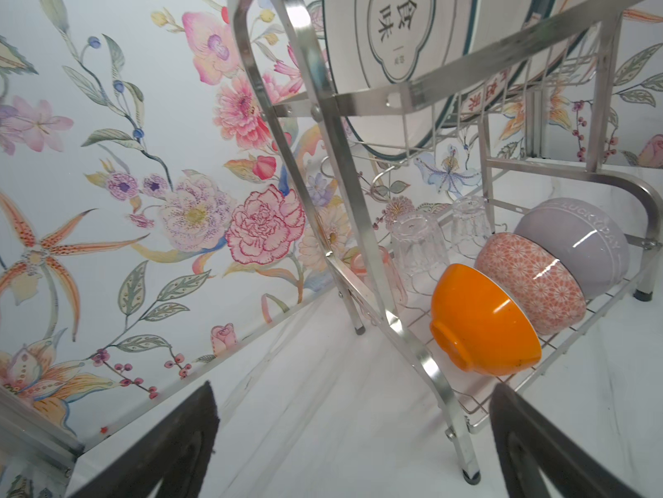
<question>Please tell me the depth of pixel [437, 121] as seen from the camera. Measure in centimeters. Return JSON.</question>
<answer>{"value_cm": 20.4}</answer>
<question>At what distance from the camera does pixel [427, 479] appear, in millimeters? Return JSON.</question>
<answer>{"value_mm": 280}</answer>
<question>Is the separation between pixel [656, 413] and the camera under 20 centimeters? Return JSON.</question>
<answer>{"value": false}</answer>
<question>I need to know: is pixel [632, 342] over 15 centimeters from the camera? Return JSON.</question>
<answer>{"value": true}</answer>
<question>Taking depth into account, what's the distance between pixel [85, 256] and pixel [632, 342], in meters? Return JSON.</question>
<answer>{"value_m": 0.727}</answer>
